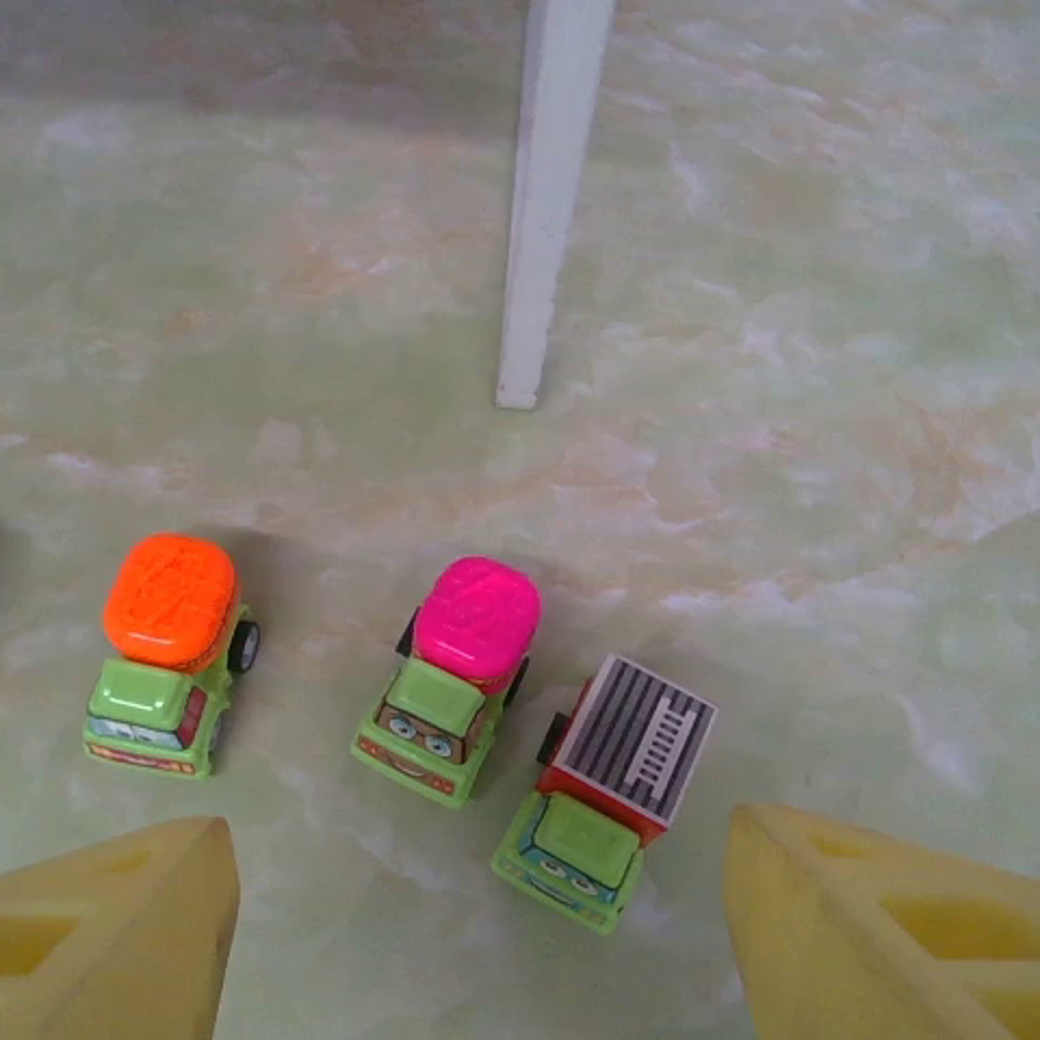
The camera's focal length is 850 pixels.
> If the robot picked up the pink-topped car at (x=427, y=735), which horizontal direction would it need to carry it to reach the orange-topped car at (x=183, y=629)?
left
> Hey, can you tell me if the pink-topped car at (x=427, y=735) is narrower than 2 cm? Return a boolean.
false
